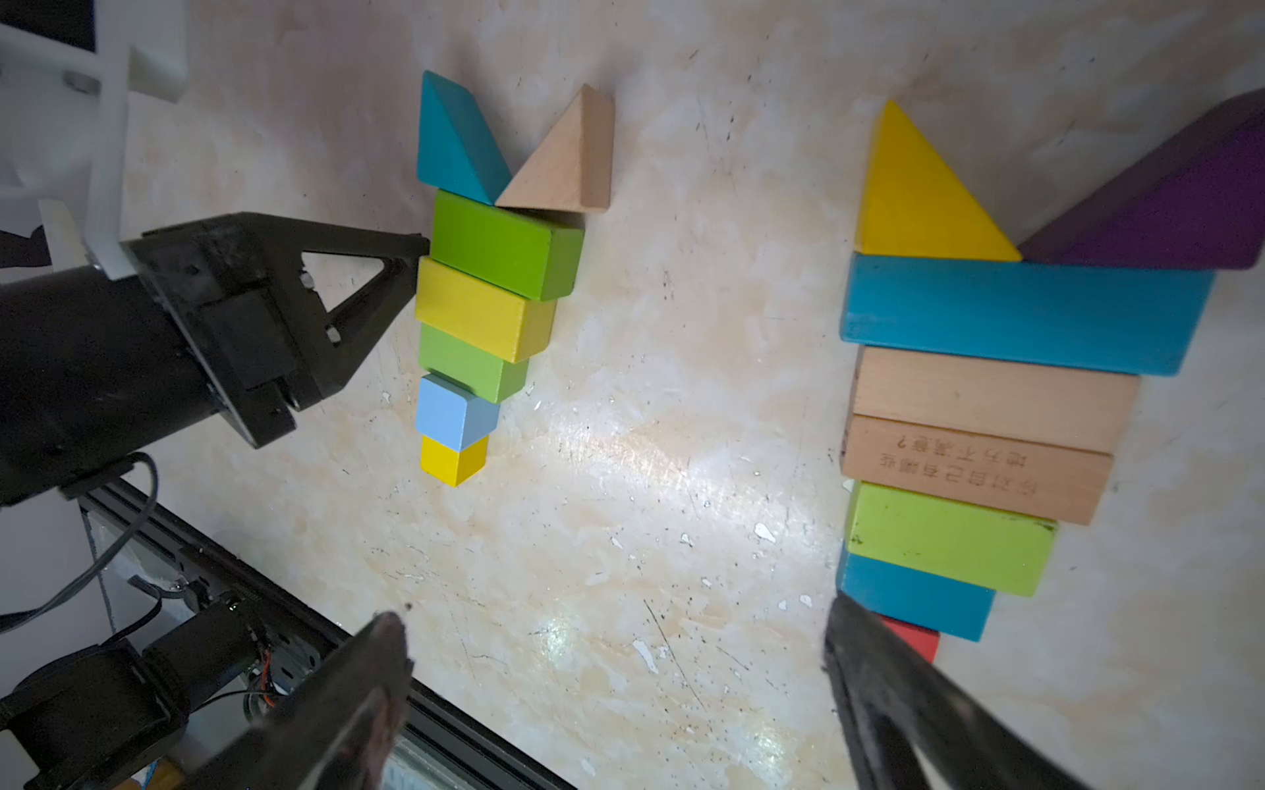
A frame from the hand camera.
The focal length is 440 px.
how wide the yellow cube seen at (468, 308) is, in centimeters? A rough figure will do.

3 cm

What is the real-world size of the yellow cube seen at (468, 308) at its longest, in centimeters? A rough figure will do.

7 cm

